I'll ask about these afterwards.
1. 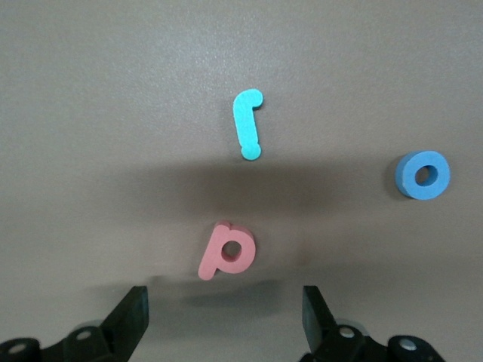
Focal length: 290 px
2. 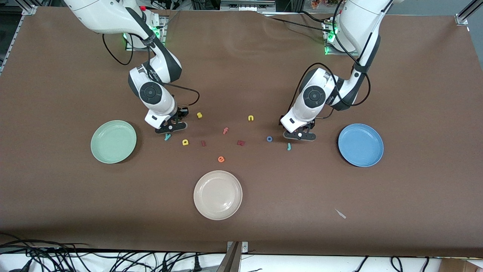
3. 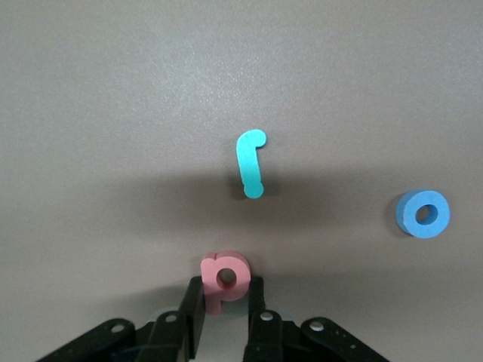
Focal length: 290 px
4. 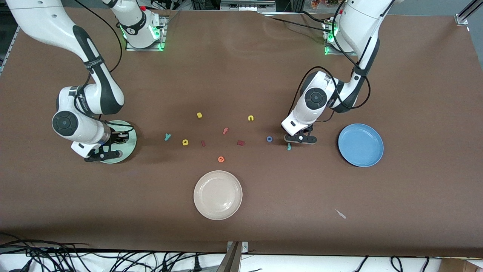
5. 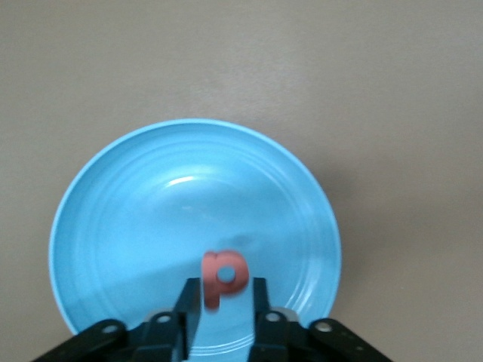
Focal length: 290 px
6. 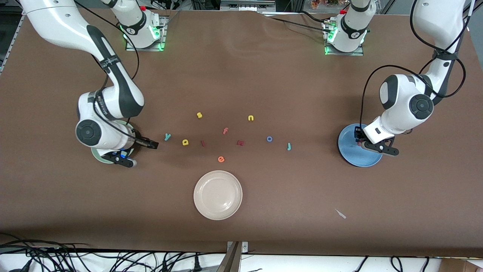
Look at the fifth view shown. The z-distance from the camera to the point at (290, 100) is 21.5 centimeters.
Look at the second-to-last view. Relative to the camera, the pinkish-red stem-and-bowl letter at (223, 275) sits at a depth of 15.1 centimeters.
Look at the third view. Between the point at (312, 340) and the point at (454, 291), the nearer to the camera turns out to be the point at (312, 340).
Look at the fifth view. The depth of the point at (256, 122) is 21.6 centimeters.
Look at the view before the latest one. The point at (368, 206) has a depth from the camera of 22.6 centimeters.
